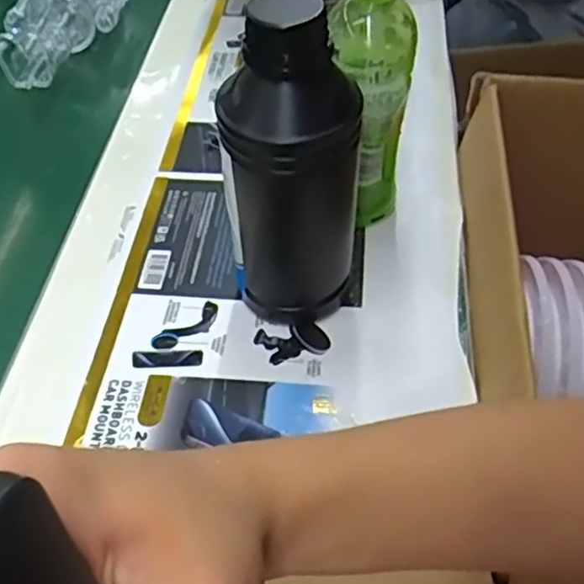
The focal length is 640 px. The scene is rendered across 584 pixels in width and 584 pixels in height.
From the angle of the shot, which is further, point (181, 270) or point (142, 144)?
point (142, 144)

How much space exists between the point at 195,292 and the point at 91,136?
372 millimetres

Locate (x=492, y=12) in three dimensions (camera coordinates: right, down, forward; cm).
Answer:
(31.5, -43.9, 105.5)

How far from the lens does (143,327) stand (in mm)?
490

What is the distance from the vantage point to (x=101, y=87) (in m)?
0.788

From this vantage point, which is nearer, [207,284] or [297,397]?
[297,397]

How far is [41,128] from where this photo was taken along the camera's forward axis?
2.513 feet

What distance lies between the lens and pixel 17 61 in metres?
0.678

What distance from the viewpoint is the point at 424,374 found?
461 mm

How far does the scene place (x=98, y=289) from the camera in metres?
0.519

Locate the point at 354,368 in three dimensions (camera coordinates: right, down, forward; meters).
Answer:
(0.045, 0.055, 0.463)

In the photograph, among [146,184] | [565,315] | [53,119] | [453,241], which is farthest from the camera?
[53,119]

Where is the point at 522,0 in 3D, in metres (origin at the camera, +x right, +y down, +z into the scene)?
(0.363, -0.457, 1.058)

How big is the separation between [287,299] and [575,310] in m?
0.218

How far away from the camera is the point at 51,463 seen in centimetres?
15.2

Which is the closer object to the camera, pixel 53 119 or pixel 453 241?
pixel 453 241

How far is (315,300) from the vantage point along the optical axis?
48.7 cm

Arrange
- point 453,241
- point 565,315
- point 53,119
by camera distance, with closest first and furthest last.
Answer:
point 565,315 → point 453,241 → point 53,119

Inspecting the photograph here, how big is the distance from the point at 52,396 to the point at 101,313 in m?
0.077

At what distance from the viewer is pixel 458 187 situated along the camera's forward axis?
0.586m

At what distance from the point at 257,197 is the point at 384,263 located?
0.161 metres

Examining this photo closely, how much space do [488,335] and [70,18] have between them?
1.935ft

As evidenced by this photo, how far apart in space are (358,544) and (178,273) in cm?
33.8
